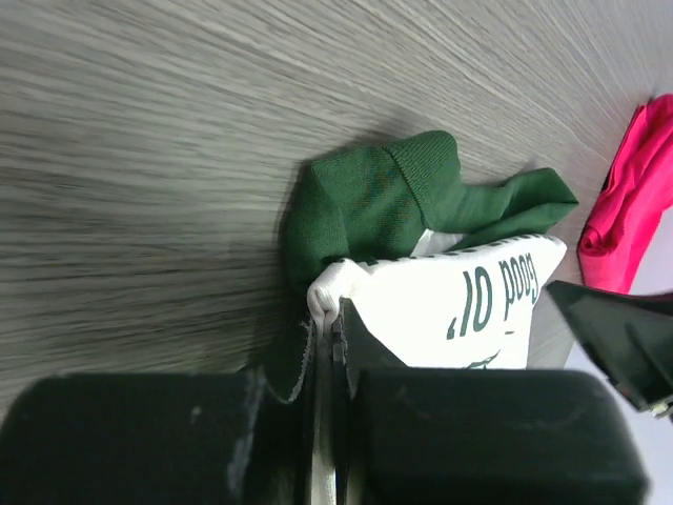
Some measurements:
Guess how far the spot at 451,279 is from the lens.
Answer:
0.176 m
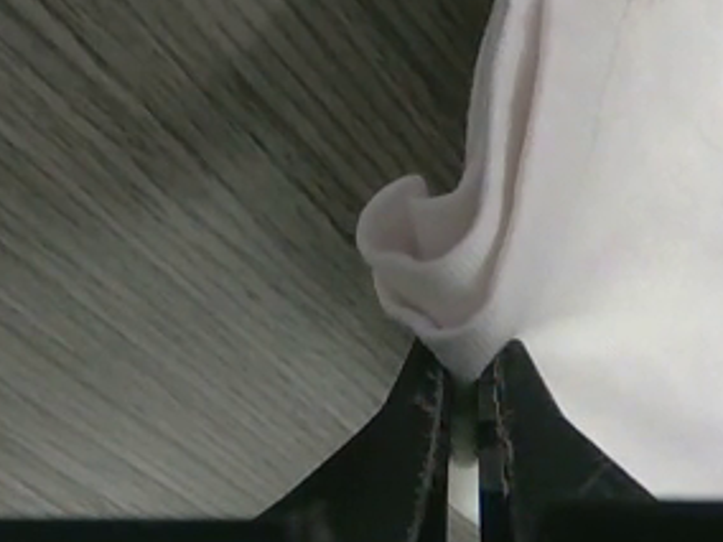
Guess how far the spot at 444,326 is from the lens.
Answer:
0.147 m
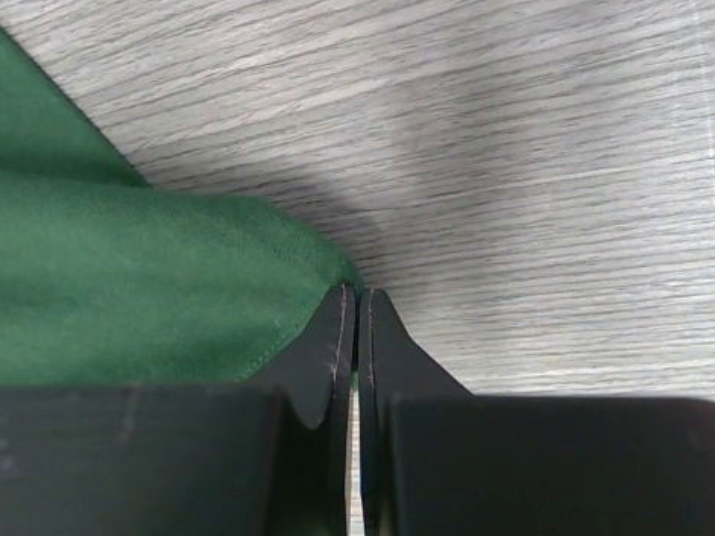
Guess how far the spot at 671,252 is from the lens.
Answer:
0.140 m
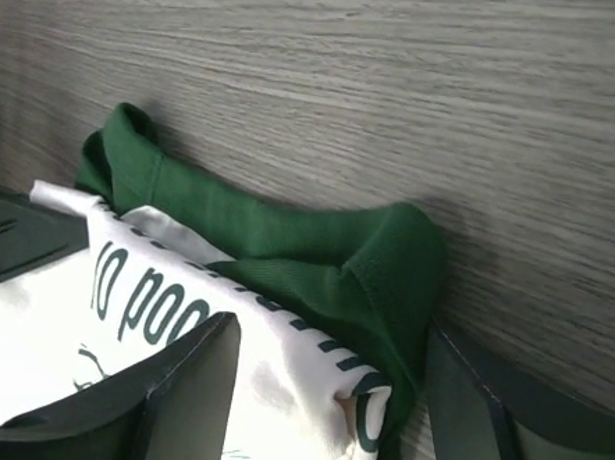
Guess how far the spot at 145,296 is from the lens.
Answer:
0.194 m
